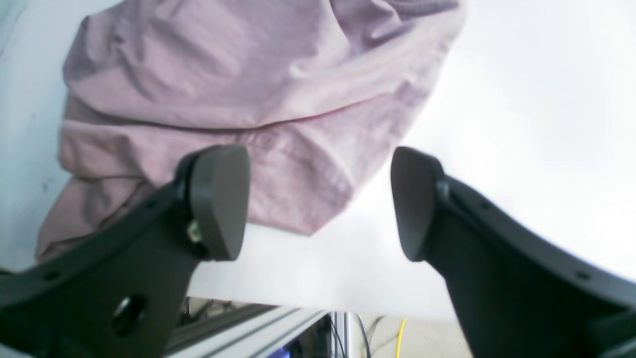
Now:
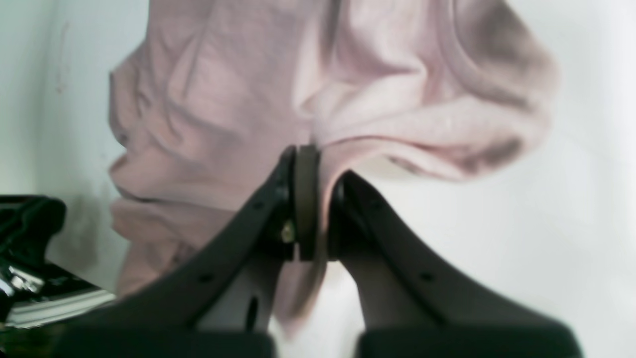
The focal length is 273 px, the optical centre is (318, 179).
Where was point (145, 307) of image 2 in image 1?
on the gripper
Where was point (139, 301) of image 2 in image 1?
on the gripper
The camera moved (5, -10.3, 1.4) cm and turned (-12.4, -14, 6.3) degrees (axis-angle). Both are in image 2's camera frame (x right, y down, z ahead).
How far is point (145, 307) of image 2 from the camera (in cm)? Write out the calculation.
In image 1: it moves with the camera, so can't triangulate
Depth by eye ≈ 5.1 cm
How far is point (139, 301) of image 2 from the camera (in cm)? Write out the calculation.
In image 1: it moves with the camera, so can't triangulate
Depth by eye ≈ 5.2 cm
